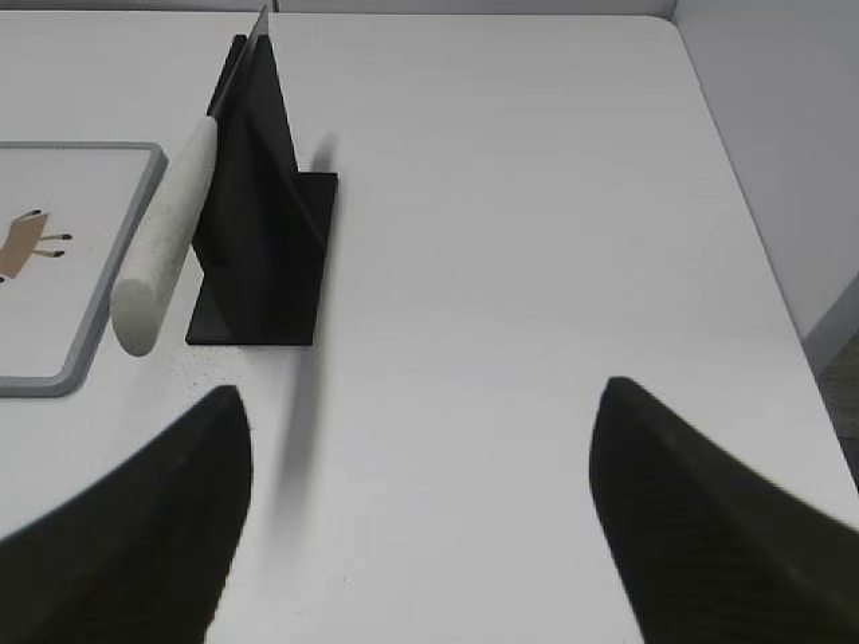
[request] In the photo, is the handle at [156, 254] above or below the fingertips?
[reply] above
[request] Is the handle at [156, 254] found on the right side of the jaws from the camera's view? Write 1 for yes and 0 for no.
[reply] 0
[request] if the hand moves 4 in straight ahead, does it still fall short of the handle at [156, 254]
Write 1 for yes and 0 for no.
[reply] 1
